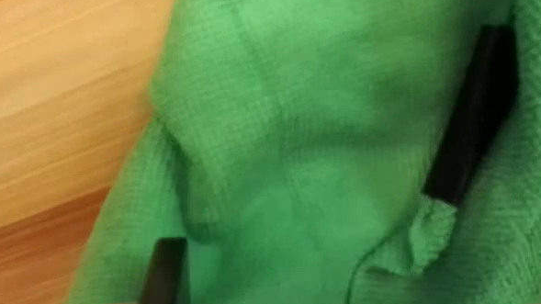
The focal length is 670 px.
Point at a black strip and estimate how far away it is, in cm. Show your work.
Location: (486, 96)
Edges: (448, 202), (511, 28)
Apparent size = sqrt((511 - 448)^2 + (202 - 28)^2) = 185 px
Physical size: about 4.9 cm
Distance = focal length * physical size / apparent size = 670 * 4.9 / 185 = 17.7 cm
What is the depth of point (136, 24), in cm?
18.6
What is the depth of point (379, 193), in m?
0.20
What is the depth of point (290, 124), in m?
0.18
